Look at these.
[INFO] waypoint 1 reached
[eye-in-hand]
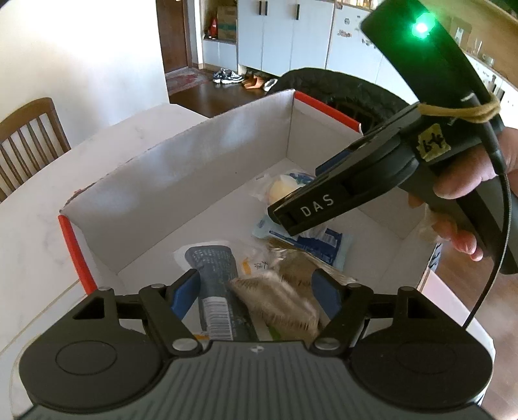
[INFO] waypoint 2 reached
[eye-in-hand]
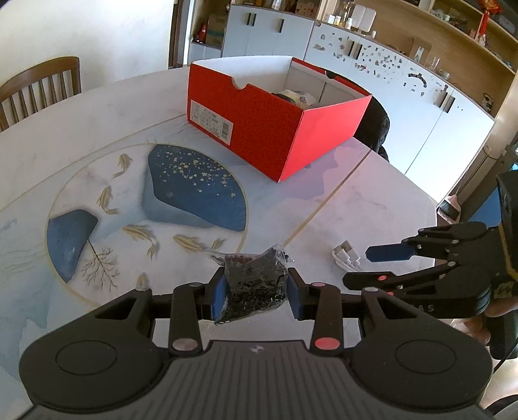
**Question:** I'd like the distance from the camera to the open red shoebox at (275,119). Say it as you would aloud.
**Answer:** Twenty-seven centimetres.

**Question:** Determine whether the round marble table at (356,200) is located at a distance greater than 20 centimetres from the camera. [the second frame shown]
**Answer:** Yes.

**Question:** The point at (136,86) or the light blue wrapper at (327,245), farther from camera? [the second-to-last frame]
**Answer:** The point at (136,86).

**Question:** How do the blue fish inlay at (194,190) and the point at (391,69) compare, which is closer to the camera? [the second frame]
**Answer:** The blue fish inlay at (194,190).

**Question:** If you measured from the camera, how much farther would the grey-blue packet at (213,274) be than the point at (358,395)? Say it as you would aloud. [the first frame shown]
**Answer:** Thirteen centimetres.

